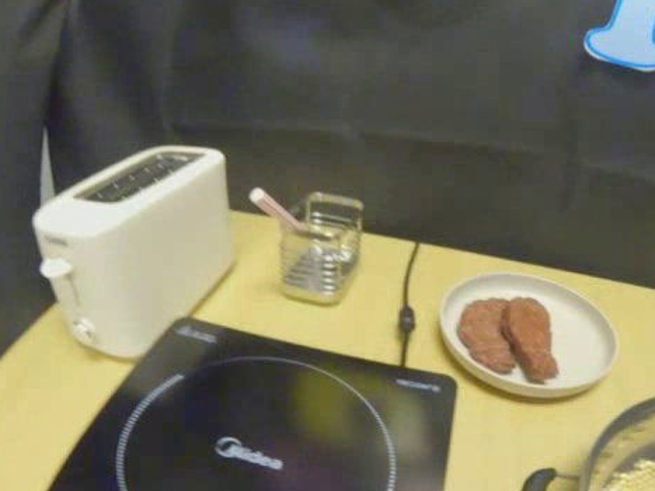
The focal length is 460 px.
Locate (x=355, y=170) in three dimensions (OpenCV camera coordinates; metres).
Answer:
(0.037, -0.127, 0.668)

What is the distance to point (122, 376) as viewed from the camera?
1.357 feet

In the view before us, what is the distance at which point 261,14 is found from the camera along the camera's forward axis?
23.70 inches

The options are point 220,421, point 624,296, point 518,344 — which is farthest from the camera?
point 624,296

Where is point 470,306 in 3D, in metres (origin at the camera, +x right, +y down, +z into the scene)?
(0.168, 0.082, 0.504)

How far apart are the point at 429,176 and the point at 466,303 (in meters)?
0.230

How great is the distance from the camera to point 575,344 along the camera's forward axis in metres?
0.452

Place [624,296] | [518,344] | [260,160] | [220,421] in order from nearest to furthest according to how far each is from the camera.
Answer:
1. [220,421]
2. [518,344]
3. [624,296]
4. [260,160]

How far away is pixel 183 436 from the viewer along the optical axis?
30.7 cm

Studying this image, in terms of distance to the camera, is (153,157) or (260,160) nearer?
(153,157)

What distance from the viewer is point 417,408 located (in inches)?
13.04

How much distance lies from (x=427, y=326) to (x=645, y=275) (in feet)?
1.337

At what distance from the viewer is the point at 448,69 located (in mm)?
559

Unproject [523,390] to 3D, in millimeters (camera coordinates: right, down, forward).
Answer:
(183, 159, 378)

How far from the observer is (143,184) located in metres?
0.440

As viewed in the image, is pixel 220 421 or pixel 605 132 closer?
pixel 220 421

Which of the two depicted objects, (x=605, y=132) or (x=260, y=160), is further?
(x=260, y=160)

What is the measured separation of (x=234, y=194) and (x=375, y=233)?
0.252 m

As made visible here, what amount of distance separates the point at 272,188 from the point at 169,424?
18.87 inches

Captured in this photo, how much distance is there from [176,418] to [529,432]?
0.316m

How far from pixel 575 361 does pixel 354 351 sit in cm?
25.1

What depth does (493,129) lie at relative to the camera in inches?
22.68

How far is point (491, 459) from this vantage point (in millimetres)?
326
